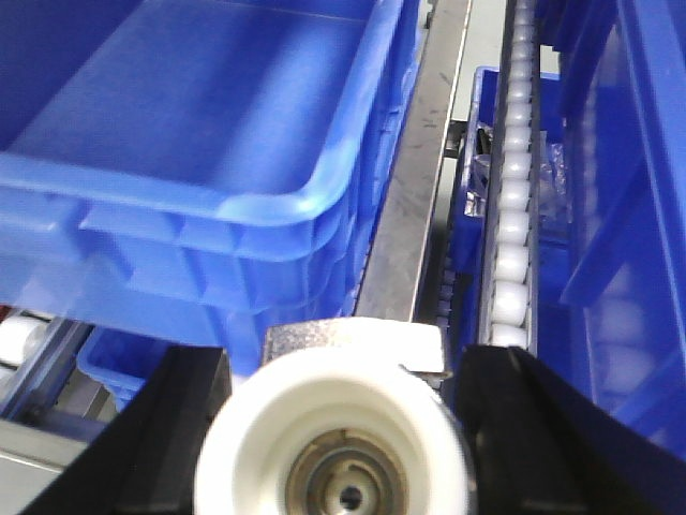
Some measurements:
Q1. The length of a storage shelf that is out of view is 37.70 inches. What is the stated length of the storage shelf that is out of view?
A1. The stated length of the storage shelf is 37.70 inches.

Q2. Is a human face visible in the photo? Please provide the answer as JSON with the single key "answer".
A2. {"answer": "no"}

Q3. Which lies at the greater depth: the point at (280,490) or the steel rail near (413,215)?
A3. the steel rail near (413,215)

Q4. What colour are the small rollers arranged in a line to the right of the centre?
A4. The small rollers are white.

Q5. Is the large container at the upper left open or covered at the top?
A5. The large container at the upper left is open at the top.

Q6. Find the distance between the point at (280,490) and the steel rail near (413,215). Use mm.
A6. 309 millimetres

